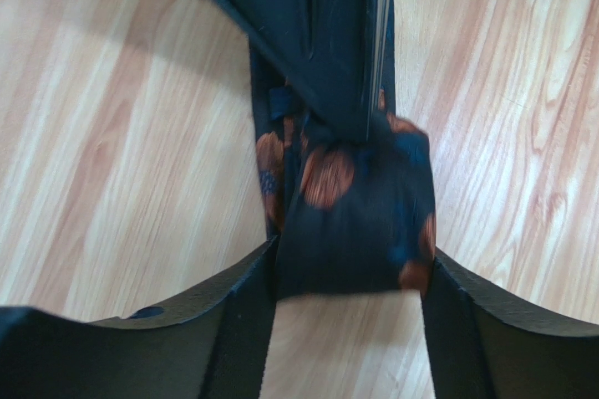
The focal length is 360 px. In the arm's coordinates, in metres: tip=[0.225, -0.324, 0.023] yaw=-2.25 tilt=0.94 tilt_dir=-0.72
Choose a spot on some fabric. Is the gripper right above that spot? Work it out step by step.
Fabric: pixel (349, 193)
Where the gripper would land: (349, 248)
Gap right in the picture: about -0.001 m
Gap up in the picture: about 0.021 m
Picture right, in the arm's axes = (cos(yaw), sin(yaw)) = (cos(-2.25), sin(-2.25)) = (-0.628, -0.778)
Picture up, in the arm's axes = (-sin(yaw), cos(yaw)) = (0.778, -0.628)
Move = gap right * picture right + gap up * picture up = -0.001 * (-0.628, -0.778) + 0.021 * (0.778, -0.628) = (0.017, -0.012) m
Goal = tip + move = (0.225, -0.324) + (0.017, -0.012) = (0.242, -0.336) m
Distance to move = sqrt(0.017^2 + (-0.012)^2) = 0.021 m
Lined up (within 0.02 m)? 0.021 >= 0.02, so no
